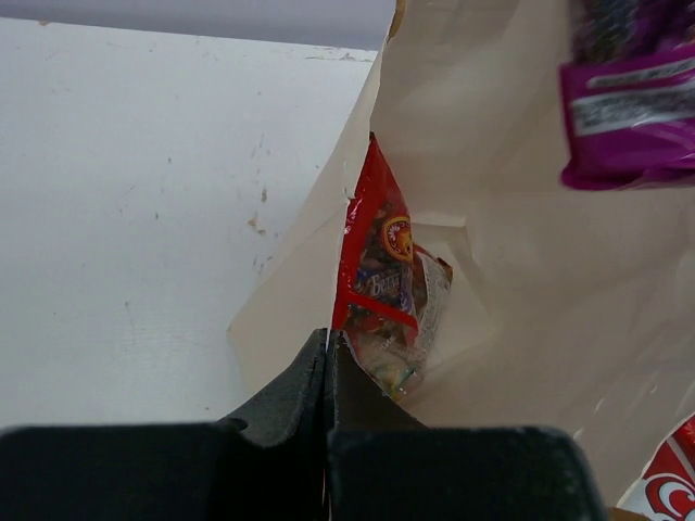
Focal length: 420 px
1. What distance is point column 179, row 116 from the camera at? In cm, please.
Roughly 44.8 cm
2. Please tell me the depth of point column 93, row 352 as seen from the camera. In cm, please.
Roughly 36.9 cm
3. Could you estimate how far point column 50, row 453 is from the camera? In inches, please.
Roughly 1.3 in
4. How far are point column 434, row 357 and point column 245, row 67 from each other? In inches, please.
Roughly 15.0 in
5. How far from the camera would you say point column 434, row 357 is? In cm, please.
Roughly 39.2 cm
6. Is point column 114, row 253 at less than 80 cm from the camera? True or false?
True
